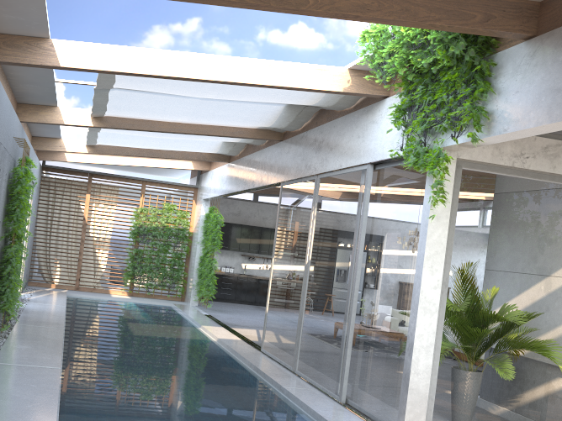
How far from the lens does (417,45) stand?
21.6 ft

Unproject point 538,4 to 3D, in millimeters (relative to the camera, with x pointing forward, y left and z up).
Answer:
(5749, -1915, 1530)

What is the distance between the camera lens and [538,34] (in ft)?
18.8

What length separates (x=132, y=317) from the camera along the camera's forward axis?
15.0 m

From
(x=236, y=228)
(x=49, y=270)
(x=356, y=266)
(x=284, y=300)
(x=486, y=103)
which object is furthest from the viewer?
(x=236, y=228)

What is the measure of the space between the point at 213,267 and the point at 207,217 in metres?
1.76

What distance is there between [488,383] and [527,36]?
3.25 meters

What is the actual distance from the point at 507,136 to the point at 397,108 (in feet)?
5.54

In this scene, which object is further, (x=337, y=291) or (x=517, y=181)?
(x=337, y=291)

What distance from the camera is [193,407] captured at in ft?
24.6

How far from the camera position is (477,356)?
7.11m

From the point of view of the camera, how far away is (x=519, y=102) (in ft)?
19.0

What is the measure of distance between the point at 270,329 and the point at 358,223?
3.54 m

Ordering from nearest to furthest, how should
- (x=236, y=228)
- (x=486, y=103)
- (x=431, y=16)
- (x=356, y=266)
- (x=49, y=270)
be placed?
(x=431, y=16), (x=486, y=103), (x=356, y=266), (x=49, y=270), (x=236, y=228)

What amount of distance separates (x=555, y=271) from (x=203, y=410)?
3717mm

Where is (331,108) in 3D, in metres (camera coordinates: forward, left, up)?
(9.74, -0.64, 1.31)

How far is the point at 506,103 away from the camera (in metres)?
5.96

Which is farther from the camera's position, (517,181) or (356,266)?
(356,266)

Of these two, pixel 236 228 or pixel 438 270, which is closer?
pixel 438 270

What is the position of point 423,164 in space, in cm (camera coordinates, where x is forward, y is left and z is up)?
(686, -129, 41)

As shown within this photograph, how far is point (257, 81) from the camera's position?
25.8 feet

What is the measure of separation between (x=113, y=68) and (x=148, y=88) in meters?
1.33

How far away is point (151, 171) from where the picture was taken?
19648mm
